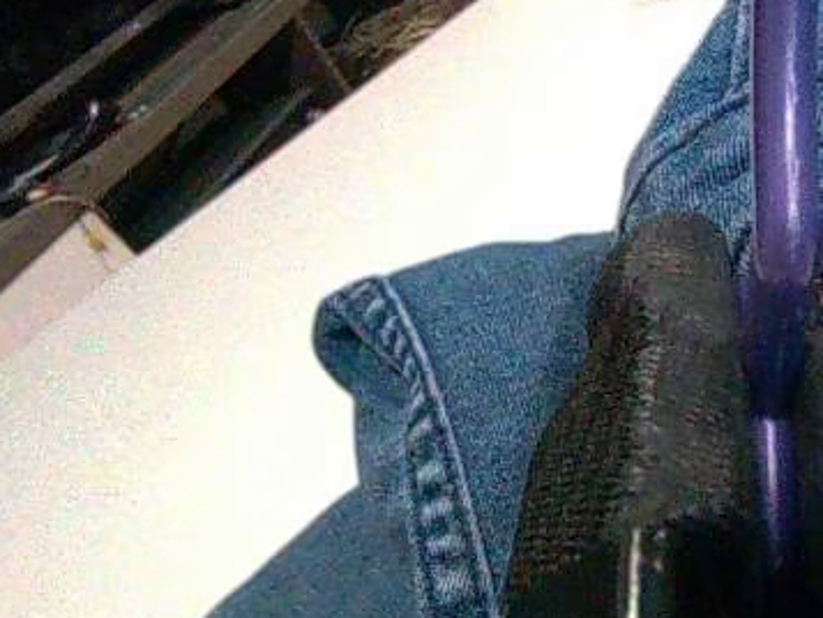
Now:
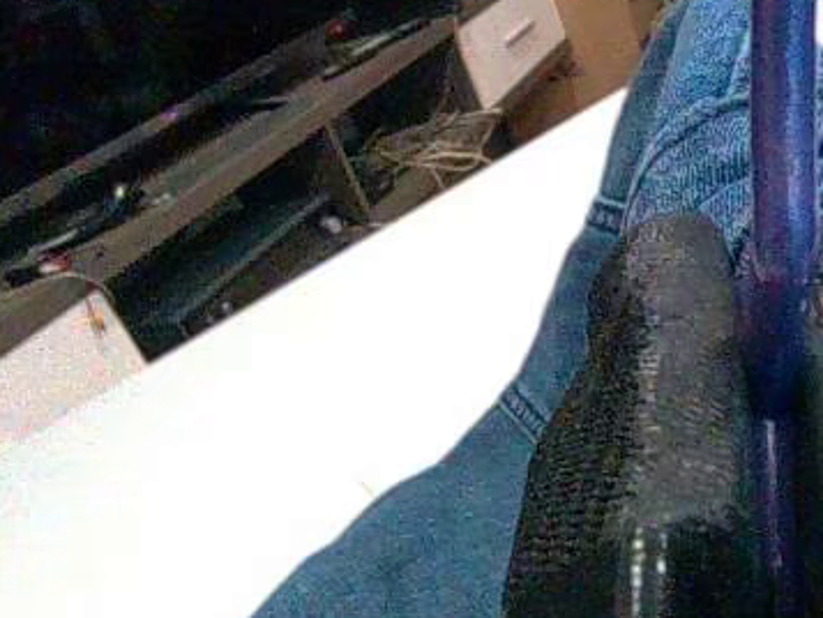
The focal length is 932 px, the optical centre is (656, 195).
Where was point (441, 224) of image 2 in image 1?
[400, 93]
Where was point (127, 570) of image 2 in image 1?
[112, 472]
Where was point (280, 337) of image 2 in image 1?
[247, 228]
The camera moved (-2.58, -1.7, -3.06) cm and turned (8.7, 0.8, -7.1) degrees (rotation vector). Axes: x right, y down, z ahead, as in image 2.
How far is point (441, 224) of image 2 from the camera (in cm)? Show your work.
Match in image 1: (400, 93)
Lens distortion: small
With the camera's turn undone = (400, 93) rotated by (-8.7, -0.8, 7.1) degrees = (394, 203)
Shift in x = 394 - 441 = -47 px
Pixels from centre = 394 - 656 = -262 px
Depth = (focal length * move right - pixels from centre * move ahead) / shift = (932 * (-2.58) - (-262) * (-3.06)) / (-47) = (-2404.56 - 801.72) / (-47) = -3206.28 / (-47) = 68.2 cm
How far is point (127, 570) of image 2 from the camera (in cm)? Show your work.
Match in image 1: (112, 472)
Lens distortion: small
With the camera's turn undone = (112, 472) rotated by (-8.7, -0.8, 7.1) degrees = (23, 561)
Shift in x = 23 - 127 = -104 px
Pixels from centre = 23 - 656 = -633 px
Depth = (focal length * move right - pixels from centre * move ahead) / shift = (932 * (-2.58) - (-633) * (-3.06)) / (-104) = (-2404.56 - 1936.98) / (-104) = -4341.54 / (-104) = 41.7 cm
